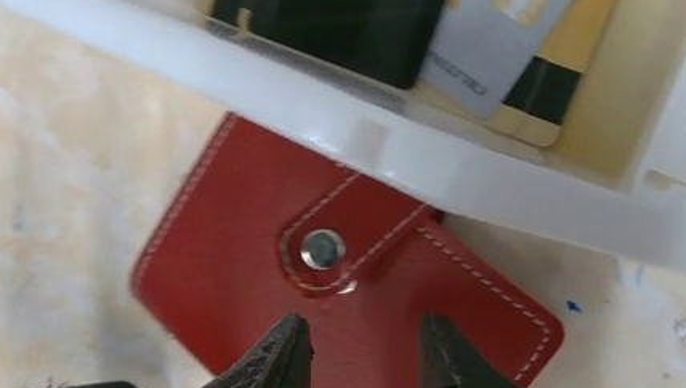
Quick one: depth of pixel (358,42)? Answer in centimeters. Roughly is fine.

18 cm

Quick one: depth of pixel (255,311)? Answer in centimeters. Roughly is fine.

18 cm

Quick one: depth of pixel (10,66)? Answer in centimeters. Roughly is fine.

26 cm

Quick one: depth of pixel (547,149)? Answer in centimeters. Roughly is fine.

16 cm

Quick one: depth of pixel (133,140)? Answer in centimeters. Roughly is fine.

23 cm

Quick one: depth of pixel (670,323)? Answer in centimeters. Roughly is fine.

16 cm

